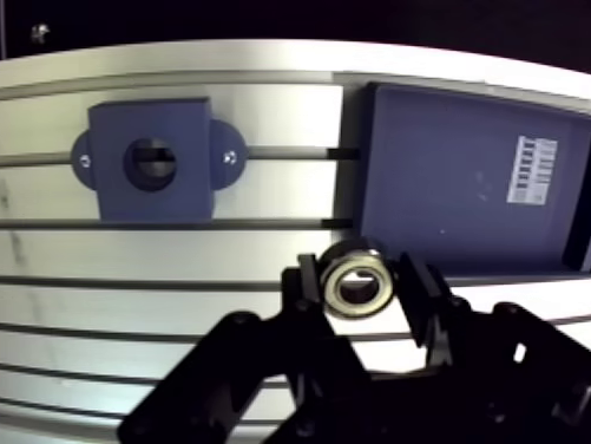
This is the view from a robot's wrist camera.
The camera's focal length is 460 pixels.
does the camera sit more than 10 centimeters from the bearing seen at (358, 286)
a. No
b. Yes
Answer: b.
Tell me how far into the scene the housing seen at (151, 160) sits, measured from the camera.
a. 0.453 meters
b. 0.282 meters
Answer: b.
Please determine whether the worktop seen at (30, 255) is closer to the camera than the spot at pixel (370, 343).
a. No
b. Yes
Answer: b.
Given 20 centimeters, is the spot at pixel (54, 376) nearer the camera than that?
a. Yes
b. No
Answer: b.
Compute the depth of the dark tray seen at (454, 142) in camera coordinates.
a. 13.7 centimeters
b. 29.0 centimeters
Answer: b.
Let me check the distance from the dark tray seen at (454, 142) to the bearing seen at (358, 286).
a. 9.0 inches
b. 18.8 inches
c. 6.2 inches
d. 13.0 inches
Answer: c.
